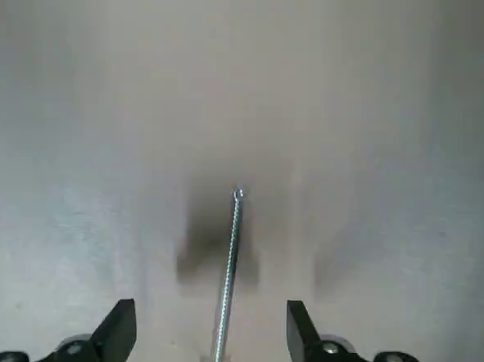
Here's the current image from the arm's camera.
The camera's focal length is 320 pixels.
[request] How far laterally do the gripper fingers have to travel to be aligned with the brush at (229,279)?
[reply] 8 mm right
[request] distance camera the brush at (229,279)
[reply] 177 mm
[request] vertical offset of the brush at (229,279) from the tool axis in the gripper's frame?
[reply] 7 mm up
